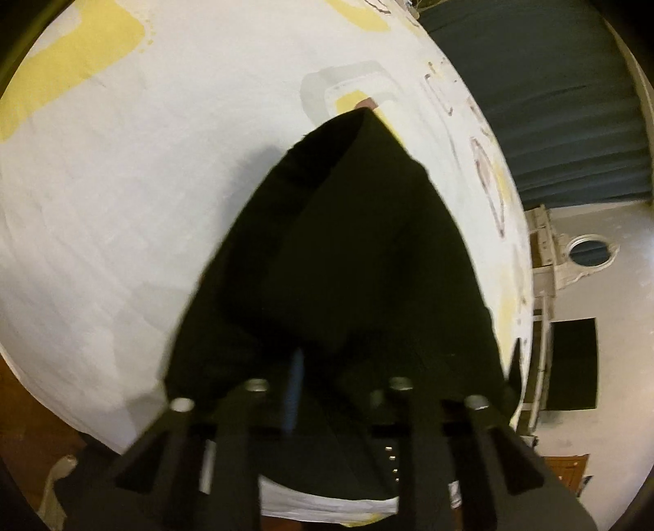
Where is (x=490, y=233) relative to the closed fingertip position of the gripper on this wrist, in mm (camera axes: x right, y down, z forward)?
(331, -118, 301)

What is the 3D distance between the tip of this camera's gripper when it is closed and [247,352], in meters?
0.049

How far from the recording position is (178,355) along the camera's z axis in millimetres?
82

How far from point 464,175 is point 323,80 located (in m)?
0.312

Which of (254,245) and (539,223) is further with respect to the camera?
(539,223)

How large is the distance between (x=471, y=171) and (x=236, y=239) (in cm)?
48.3

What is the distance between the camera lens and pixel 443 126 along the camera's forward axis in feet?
1.132

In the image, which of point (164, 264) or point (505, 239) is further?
point (505, 239)

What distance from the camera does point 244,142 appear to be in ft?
0.375

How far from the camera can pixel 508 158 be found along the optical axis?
209.9 cm

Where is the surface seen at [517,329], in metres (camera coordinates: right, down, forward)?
(0.566, 0.168, 0.581)

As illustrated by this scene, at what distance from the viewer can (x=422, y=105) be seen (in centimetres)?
30.6

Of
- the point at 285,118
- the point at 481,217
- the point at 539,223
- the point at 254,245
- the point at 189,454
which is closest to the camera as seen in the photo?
the point at 189,454

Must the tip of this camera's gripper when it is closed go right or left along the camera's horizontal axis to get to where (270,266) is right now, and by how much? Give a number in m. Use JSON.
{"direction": "left", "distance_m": 0.025}

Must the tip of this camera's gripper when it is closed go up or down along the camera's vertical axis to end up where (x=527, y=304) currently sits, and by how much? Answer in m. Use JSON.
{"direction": "down", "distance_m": 0.093}

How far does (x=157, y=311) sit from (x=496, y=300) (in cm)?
50.2

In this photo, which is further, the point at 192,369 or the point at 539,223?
the point at 539,223

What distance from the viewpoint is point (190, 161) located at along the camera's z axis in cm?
9.5

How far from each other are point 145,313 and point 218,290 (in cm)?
3.3

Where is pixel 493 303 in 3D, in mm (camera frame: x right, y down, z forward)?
(301, 55, 384)

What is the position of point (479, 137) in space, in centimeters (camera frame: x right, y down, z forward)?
(49.4, -44.9, 62.2)

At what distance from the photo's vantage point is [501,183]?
72.1 centimetres

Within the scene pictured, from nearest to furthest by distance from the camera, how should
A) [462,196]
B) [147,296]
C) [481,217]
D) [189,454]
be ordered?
[189,454] → [147,296] → [462,196] → [481,217]

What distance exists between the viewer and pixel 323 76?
0.540ft

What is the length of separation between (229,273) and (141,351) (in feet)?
0.166

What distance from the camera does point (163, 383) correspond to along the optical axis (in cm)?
7.7

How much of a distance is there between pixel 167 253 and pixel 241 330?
0.147 feet
